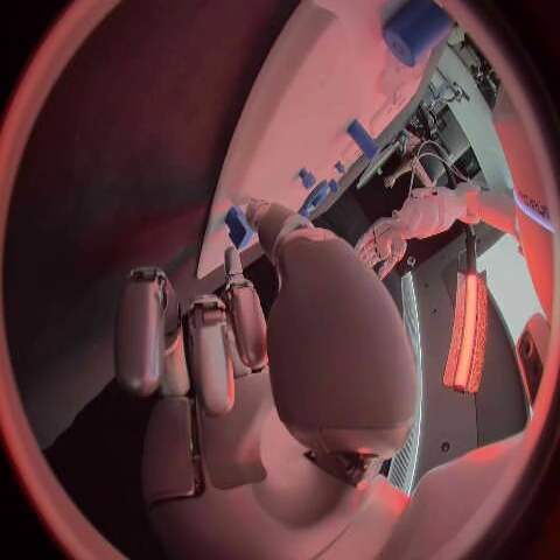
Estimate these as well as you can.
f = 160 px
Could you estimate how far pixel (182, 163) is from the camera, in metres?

Pixel (182, 163) sits about 0.064m away.

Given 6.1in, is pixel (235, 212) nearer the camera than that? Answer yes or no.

yes

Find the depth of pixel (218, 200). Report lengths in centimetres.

Approximately 9.8cm.

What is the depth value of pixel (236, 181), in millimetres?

Roughly 92mm from the viewpoint.

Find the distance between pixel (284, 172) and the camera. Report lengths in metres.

It's about 0.120m away.

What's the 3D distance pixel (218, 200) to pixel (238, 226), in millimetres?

The distance is about 24mm.

